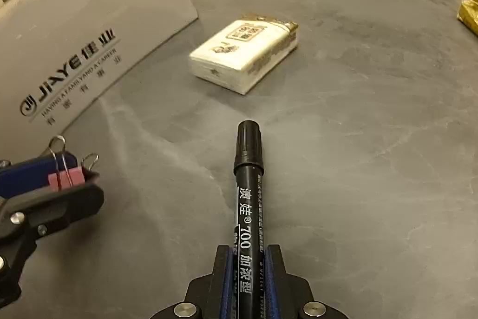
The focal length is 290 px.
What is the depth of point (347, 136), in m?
0.163
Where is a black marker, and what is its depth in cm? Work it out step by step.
Location: (249, 207)
Opposite edges: (235, 250), (264, 250)
Apparent size = 264 − 235 = 29 px
Real size ≈ 1.3 cm
Distance = focal length × real size ÷ apparent size = 290 × 1.3 ÷ 29 = 13.0 cm
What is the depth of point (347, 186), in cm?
14.6
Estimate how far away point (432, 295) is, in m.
0.106
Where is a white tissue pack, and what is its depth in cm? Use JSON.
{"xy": [244, 53], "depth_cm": 18.2}
